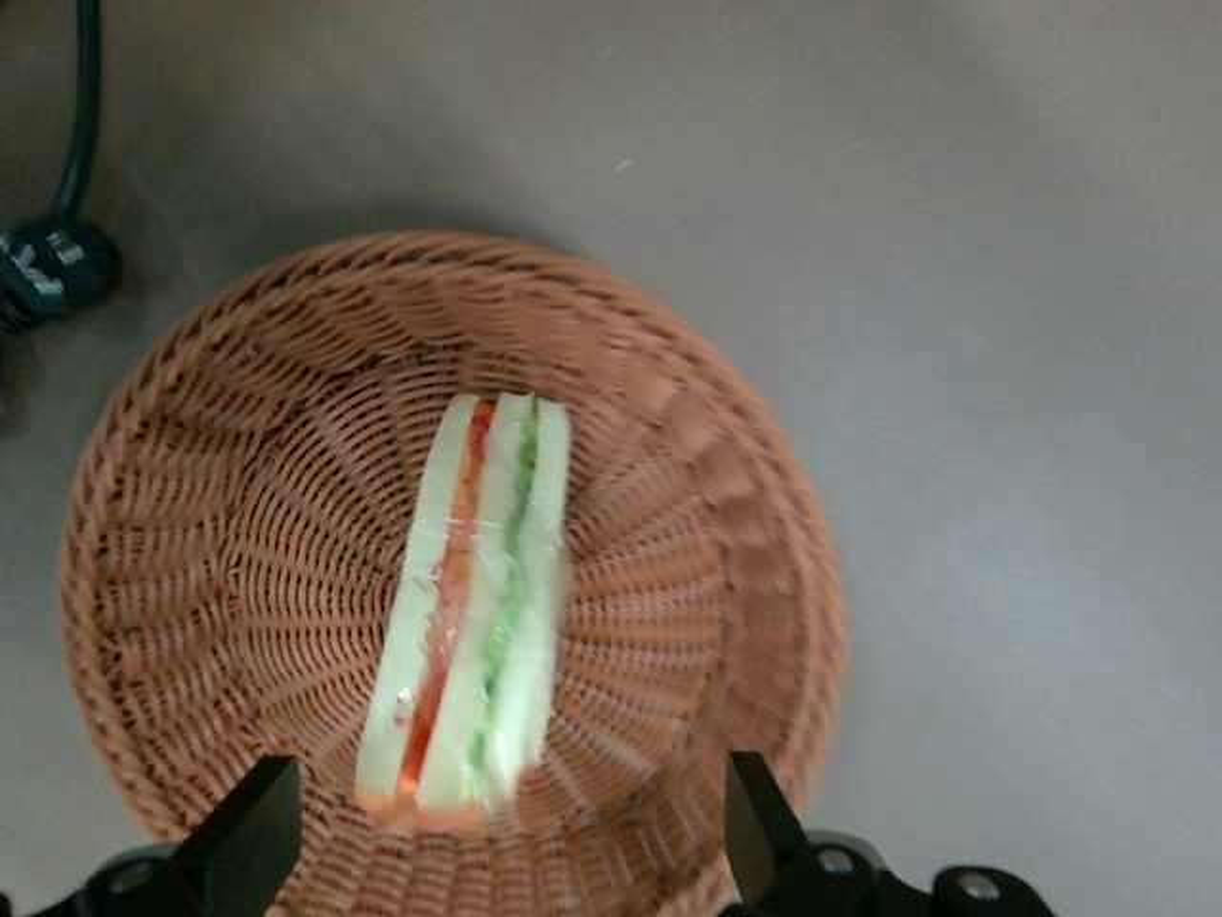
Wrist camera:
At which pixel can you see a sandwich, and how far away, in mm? [470, 612], 224 mm
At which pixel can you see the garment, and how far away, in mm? I can't see the garment here.
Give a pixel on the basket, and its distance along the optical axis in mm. [764, 497], 257 mm
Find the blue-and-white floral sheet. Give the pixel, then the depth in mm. I don't see any blue-and-white floral sheet in this image.
